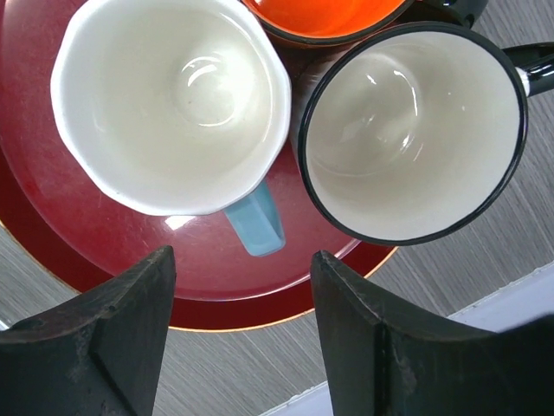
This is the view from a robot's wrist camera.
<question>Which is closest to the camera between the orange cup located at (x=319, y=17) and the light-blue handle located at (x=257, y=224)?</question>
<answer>Pretty sure it's the light-blue handle.</answer>
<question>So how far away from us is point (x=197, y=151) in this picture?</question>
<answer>Around 0.16 m.</answer>
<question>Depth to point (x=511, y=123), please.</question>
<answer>Around 0.15 m.</answer>
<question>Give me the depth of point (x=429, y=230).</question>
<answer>About 0.17 m.</answer>
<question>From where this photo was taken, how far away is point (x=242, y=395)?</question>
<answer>0.33 m, roughly.</answer>
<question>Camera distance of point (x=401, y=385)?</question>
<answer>Close to 0.06 m.</answer>
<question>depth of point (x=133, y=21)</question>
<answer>The camera is 0.12 m from point (x=133, y=21).</answer>
